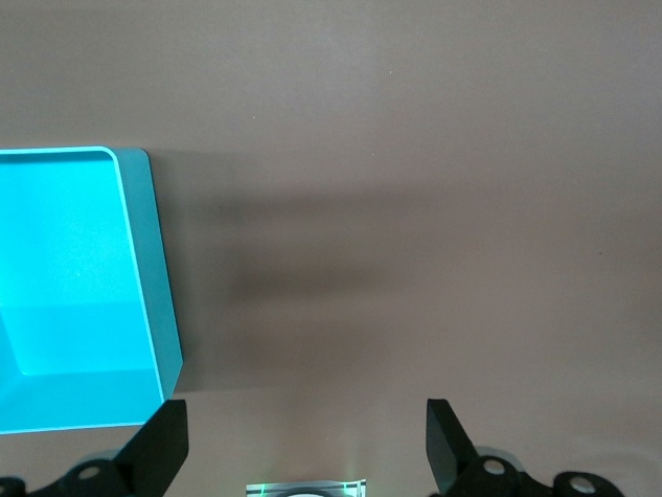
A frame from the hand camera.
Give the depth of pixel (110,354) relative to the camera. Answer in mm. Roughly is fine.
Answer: 568
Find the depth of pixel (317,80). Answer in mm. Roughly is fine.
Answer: 466
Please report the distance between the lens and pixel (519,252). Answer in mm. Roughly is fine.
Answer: 546
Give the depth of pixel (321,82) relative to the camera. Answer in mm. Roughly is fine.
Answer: 467
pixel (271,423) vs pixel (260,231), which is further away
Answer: pixel (271,423)
